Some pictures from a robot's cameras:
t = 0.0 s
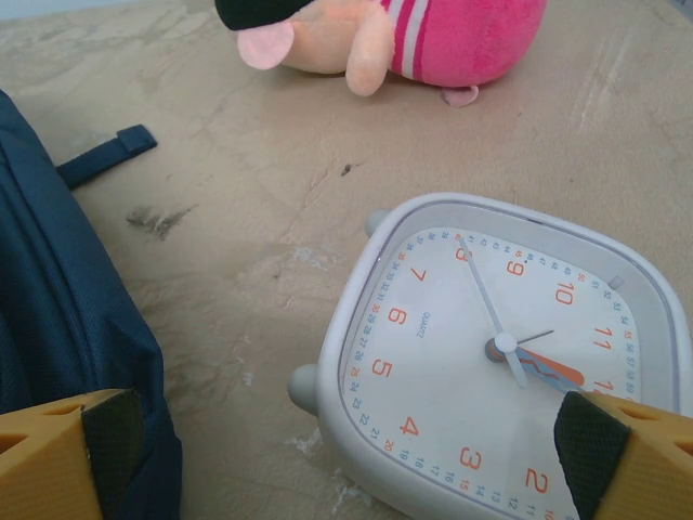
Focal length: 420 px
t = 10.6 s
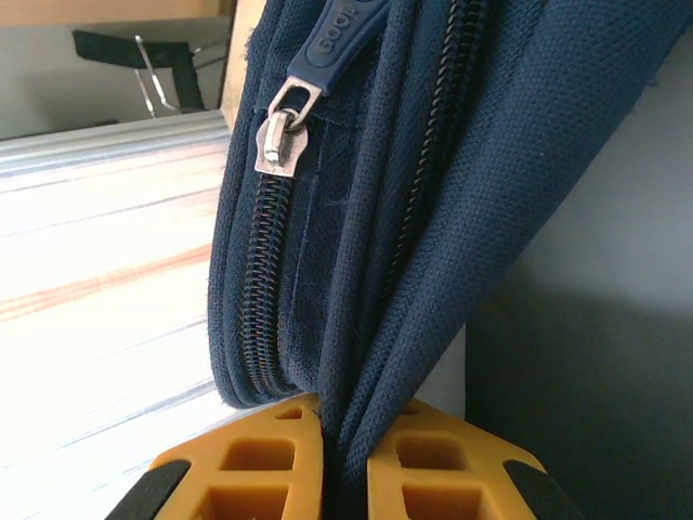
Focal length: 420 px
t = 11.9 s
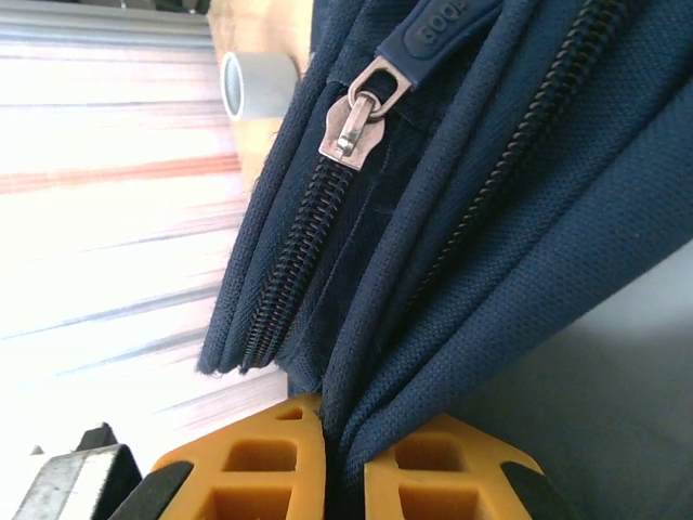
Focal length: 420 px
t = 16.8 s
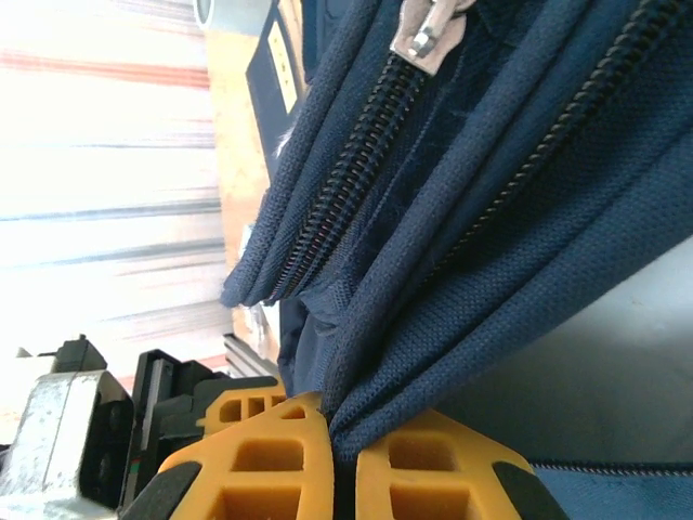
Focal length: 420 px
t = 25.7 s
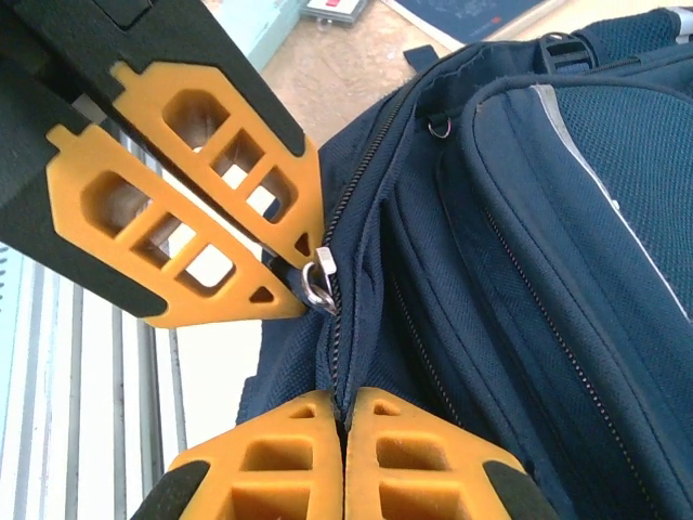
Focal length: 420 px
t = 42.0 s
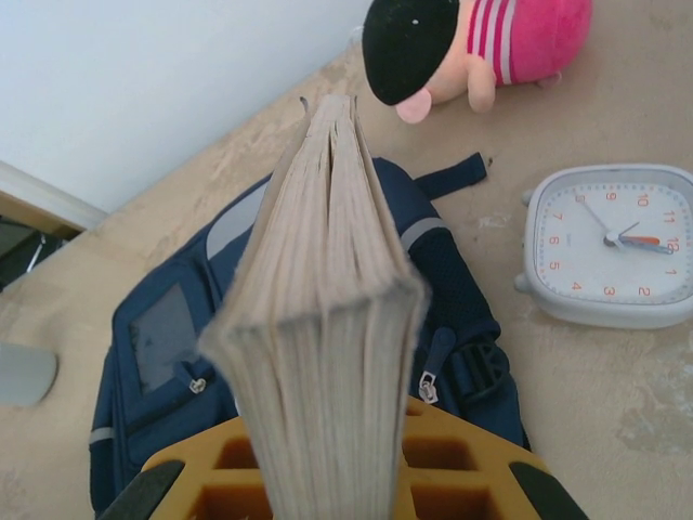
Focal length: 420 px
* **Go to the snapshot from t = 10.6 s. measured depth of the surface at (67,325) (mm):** 660
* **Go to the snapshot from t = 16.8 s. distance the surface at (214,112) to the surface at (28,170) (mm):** 286
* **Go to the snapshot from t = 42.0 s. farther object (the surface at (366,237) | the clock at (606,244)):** clock at (606,244)
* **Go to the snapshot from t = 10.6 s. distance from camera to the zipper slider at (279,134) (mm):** 74
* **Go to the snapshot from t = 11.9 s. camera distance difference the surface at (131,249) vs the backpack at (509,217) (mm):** 628
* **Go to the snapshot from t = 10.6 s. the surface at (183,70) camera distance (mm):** 2478
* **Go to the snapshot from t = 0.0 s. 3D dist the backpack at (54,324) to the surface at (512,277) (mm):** 132
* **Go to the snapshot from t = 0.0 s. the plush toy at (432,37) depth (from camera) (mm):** 190
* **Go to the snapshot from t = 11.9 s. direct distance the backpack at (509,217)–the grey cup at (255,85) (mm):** 454
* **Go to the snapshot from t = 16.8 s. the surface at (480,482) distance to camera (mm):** 58
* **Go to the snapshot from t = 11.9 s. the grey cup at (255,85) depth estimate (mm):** 462
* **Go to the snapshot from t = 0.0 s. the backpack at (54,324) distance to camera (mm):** 116
